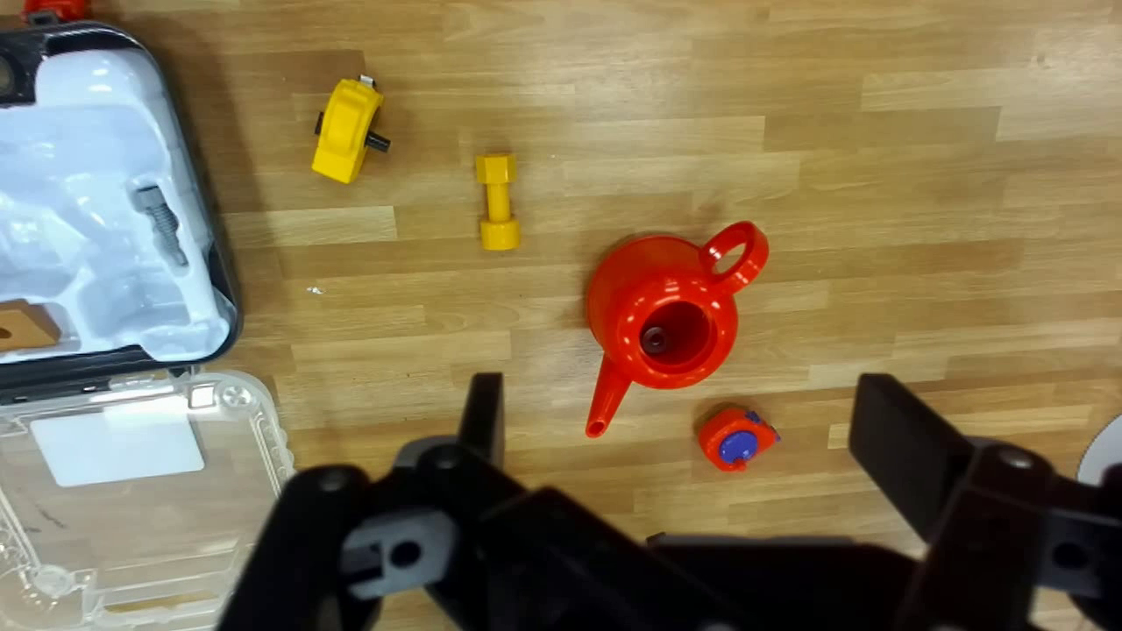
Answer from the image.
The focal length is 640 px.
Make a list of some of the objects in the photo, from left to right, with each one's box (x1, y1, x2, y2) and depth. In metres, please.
1. clear plastic lid: [0, 372, 294, 631]; 0.546 m
2. gray plastic screw: [137, 186, 188, 267]; 0.417 m
3. yellow toy dumbbell: [476, 154, 520, 251]; 0.462 m
4. red plastic part: [586, 222, 769, 437]; 0.435 m
5. red plastic part: [699, 408, 778, 471]; 0.541 m

